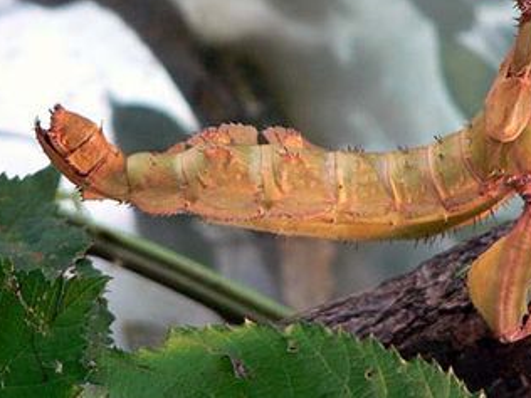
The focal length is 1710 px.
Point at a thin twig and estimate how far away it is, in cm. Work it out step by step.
Position in the image: (180, 274)
Opposite edges: (64, 215), (281, 319)
Apparent size = √((281 - 64)² + (319 - 215)²) = 241 px
True size ≈ 3.9 cm
Depth = focal length × true size / apparent size = 1710 × 3.9 / 241 = 27.7 cm
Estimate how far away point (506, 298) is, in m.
0.219
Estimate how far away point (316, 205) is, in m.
0.228
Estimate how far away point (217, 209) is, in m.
0.227
